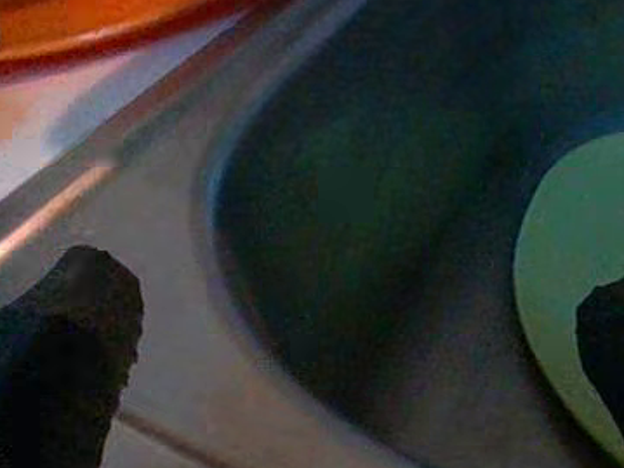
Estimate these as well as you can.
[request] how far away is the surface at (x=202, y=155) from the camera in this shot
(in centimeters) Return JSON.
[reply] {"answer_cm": 19.1}
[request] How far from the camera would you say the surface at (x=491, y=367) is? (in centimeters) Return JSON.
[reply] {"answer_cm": 30.5}
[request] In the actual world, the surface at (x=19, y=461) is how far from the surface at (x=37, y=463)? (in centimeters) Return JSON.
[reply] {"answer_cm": 0.3}
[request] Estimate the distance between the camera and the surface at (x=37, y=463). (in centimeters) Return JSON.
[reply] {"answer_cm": 7.0}
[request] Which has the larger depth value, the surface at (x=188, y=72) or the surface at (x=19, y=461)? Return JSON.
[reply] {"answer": "surface at (x=188, y=72)"}
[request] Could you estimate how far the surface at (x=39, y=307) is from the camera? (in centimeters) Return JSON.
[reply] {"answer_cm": 8.1}
